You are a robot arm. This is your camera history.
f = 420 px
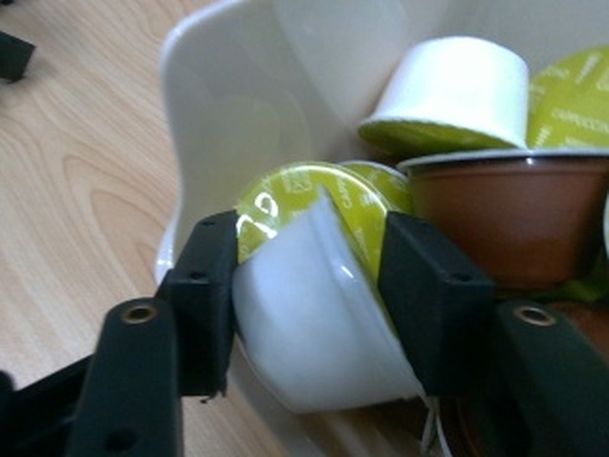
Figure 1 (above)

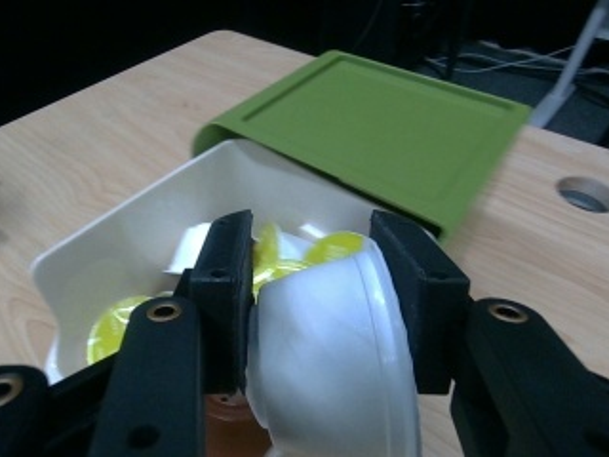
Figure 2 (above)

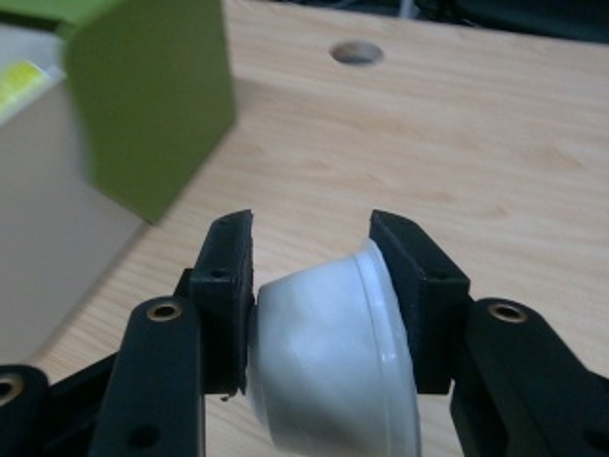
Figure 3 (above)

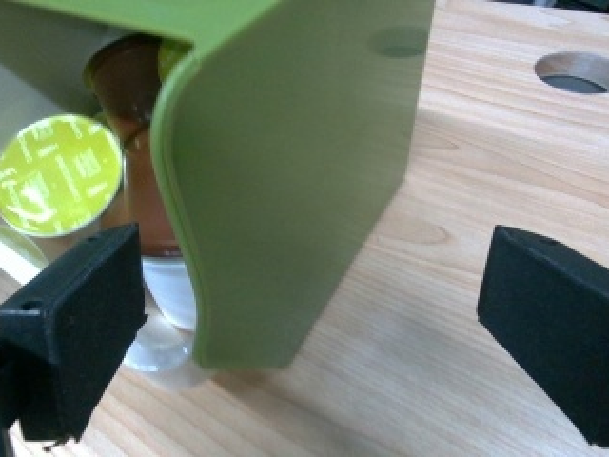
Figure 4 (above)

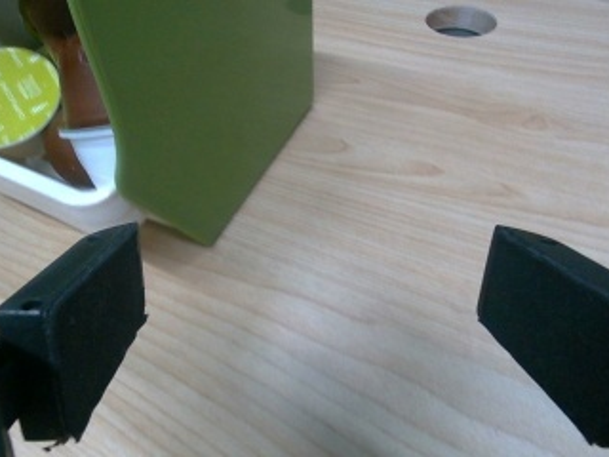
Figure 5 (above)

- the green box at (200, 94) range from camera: 144 mm
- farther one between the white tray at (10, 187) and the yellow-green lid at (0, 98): the yellow-green lid
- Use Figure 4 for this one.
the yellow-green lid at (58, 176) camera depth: 156 mm
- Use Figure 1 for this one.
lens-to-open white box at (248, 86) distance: 98 mm
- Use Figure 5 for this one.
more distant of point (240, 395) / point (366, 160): point (366, 160)
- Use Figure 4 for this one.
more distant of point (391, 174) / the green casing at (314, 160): point (391, 174)
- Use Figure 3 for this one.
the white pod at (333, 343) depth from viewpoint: 80 mm
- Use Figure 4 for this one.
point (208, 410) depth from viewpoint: 151 mm
